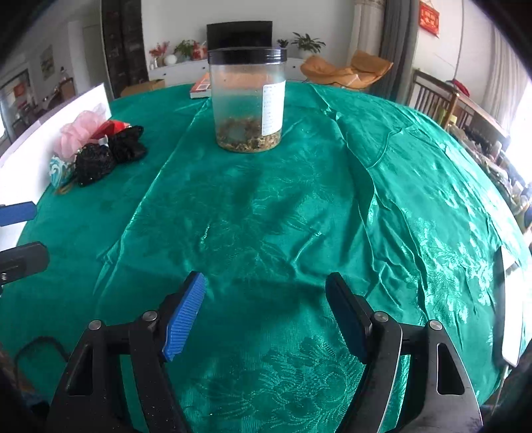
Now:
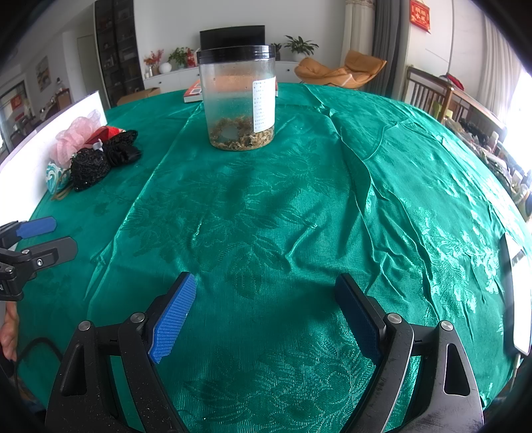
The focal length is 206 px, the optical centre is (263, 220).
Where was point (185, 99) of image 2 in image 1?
[192, 95]
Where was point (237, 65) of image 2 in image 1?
[248, 68]
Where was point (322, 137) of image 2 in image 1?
[328, 142]
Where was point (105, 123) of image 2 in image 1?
[109, 116]
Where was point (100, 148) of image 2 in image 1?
[106, 144]
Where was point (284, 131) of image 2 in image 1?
[291, 134]
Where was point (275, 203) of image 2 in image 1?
[281, 209]
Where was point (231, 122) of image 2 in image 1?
[239, 123]
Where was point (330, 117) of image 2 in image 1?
[336, 121]
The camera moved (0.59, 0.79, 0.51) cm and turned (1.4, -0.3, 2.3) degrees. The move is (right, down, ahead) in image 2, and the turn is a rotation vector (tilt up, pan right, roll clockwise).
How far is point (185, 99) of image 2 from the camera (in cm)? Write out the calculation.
In image 1: (192, 95)
Lens distortion: too large to triangulate
Depth by eye ≈ 36.5 cm
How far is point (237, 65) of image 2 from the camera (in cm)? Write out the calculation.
In image 1: (248, 68)
Lens distortion: too large to triangulate
Depth by eye ≈ 14.7 cm
